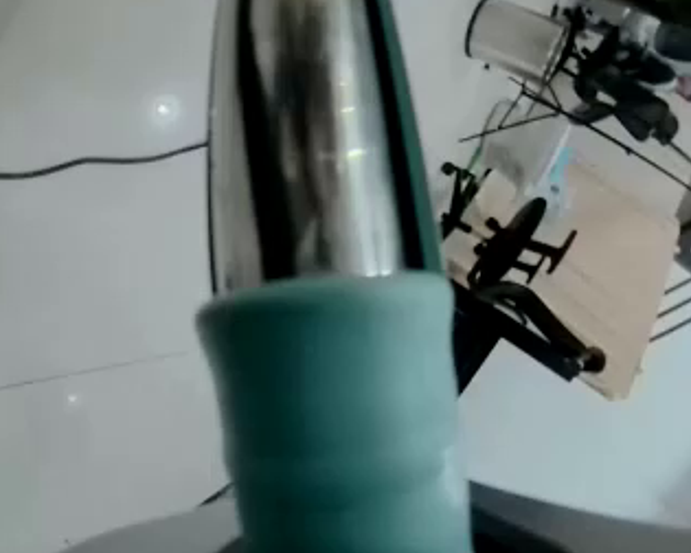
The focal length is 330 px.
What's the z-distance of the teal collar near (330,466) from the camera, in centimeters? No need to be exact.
5 cm
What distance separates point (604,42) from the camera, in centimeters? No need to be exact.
165 cm
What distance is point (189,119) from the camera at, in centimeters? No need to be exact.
47 cm
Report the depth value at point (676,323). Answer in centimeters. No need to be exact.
212 cm
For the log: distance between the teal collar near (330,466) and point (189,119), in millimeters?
551 mm
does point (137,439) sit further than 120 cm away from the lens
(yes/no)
No
